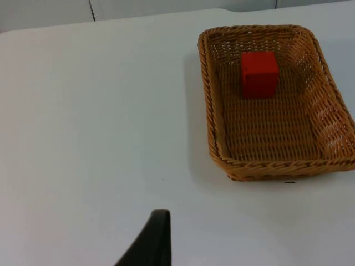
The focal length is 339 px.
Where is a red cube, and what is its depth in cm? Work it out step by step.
Pixel: (259, 74)
Opposite edges: (260, 51), (260, 98)
Apparent size = 98 − 51 = 47 px
Physical size ≈ 7.2 cm
Depth = focal length × physical size ÷ apparent size = 339 × 7.2 ÷ 47 = 51.9 cm
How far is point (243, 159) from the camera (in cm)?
46.9
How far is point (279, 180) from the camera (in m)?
0.462
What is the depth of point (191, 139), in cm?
51.4
